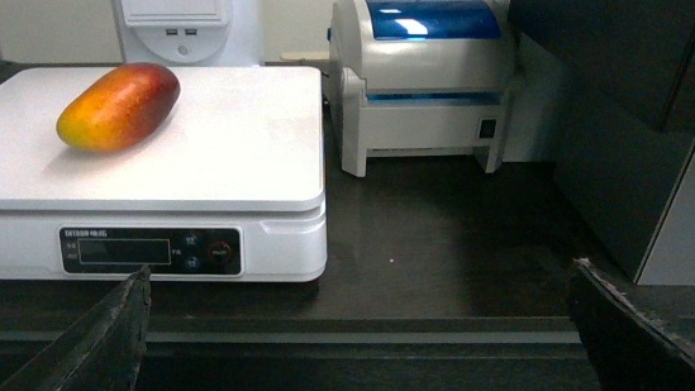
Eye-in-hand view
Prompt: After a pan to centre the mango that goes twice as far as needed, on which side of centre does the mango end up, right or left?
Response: right

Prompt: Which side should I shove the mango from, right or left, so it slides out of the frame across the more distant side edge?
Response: left

